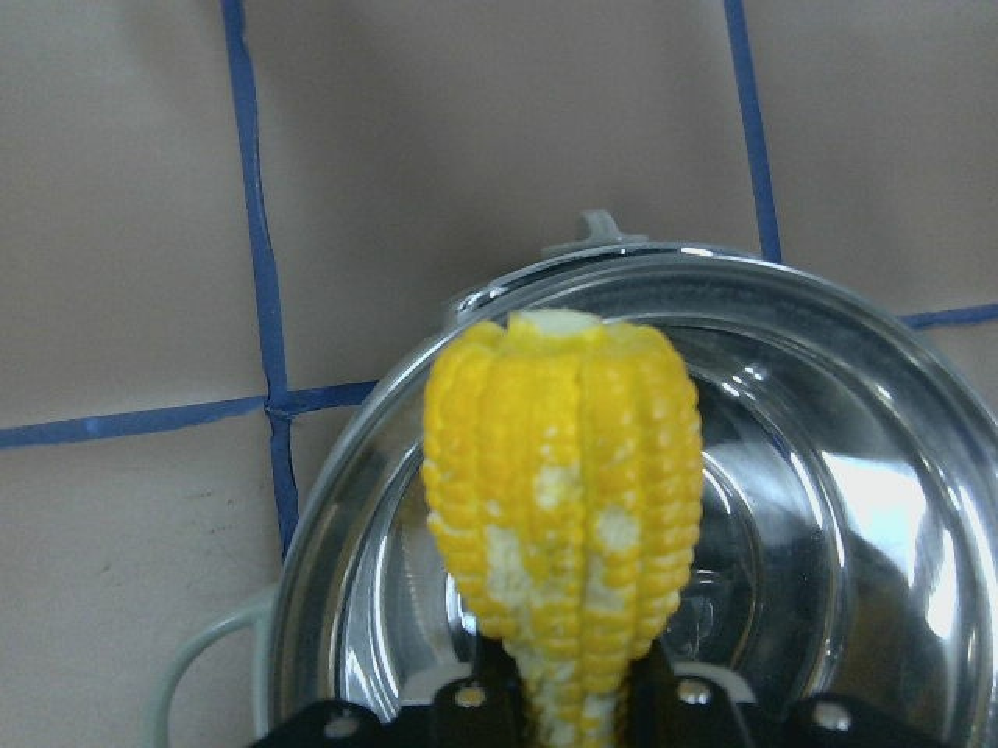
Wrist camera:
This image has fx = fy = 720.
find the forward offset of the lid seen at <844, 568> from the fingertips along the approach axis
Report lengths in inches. 4.3 inches
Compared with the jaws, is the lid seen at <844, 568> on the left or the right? Right
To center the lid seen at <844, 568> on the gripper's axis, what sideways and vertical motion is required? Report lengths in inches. Right: 4.6 inches, then down: 1.0 inches
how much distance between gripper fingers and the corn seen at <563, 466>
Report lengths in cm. 6.1 centimetres
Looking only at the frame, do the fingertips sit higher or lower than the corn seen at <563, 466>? Lower
